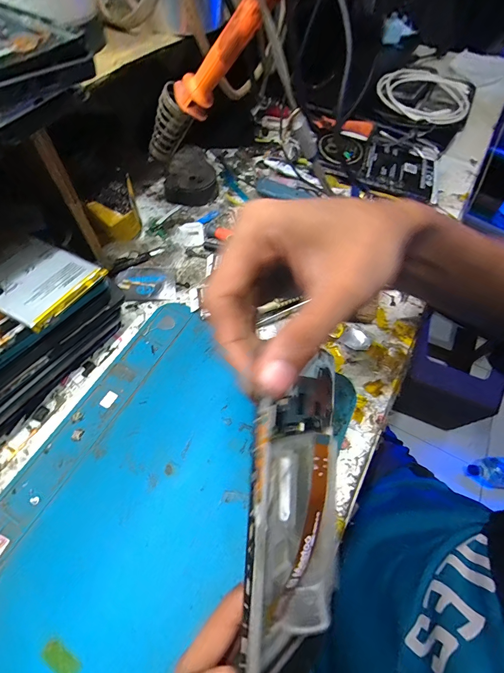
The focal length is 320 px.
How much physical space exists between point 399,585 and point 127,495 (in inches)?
10.88

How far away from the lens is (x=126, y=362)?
0.281m

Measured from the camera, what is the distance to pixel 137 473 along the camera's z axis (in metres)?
0.235

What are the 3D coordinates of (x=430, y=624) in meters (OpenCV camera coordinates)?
(0.139, 0.224, 0.252)

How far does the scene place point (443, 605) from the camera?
251 millimetres

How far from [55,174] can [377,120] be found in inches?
18.66

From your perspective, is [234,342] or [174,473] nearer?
[234,342]

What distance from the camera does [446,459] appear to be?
1078 millimetres

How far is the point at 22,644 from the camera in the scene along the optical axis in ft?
0.603

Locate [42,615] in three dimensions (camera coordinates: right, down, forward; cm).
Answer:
(-12.4, 16.4, 19.0)

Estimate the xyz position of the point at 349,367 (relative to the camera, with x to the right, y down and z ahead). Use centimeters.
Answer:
(8.5, 2.7, 28.3)

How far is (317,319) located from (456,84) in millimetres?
694

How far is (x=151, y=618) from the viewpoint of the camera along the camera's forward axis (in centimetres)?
19.1

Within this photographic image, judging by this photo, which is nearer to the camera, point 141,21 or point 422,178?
point 141,21

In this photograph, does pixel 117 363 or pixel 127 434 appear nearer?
pixel 127 434

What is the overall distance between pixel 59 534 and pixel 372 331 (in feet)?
0.952

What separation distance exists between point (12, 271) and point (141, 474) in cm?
17.0

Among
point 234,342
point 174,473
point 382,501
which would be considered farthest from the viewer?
point 382,501

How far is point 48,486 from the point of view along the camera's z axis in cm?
22.7

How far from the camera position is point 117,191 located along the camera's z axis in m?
0.337

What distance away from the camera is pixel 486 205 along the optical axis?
3.224 ft

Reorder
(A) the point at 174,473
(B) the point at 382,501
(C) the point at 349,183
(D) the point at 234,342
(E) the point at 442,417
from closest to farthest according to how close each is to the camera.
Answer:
(D) the point at 234,342, (A) the point at 174,473, (C) the point at 349,183, (B) the point at 382,501, (E) the point at 442,417

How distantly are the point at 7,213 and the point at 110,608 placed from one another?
0.307m
